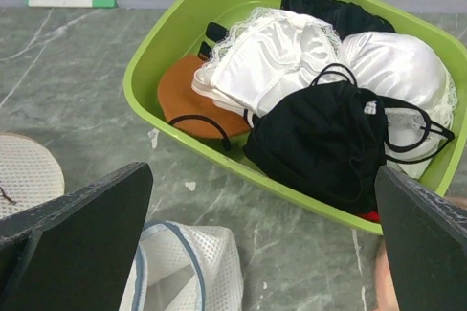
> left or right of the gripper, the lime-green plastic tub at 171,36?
left
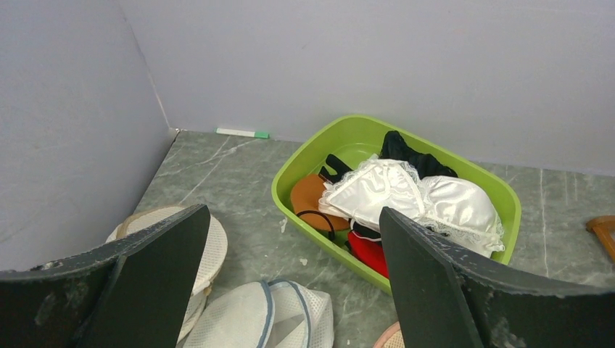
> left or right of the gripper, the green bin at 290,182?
left
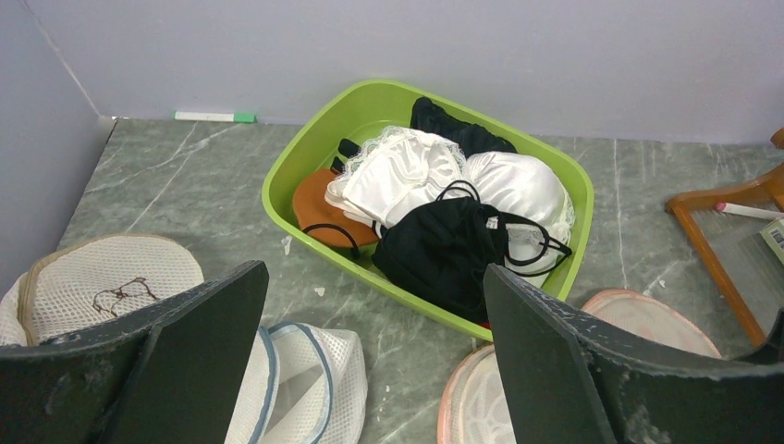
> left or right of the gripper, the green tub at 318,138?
left
